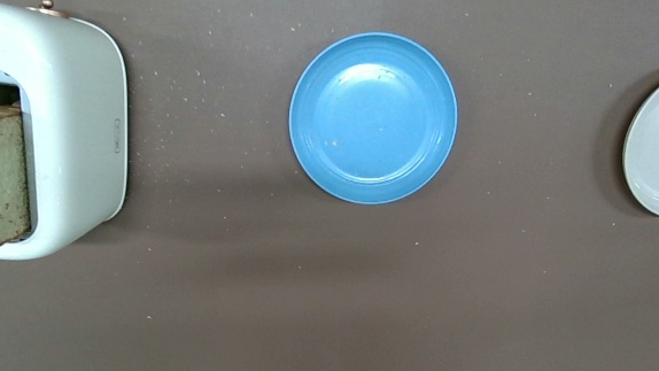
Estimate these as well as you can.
Q1. Does the blue plate stretch wider than 10 inches? True or false?
A1. False.

Q2. Say which is more distant from the camera: the blue plate or the white toaster.
A2. The blue plate.

Q3. In the actual world, the blue plate located at column 372, row 107 is how far from the white toaster located at column 43, row 55?
A3. 13.3 inches.

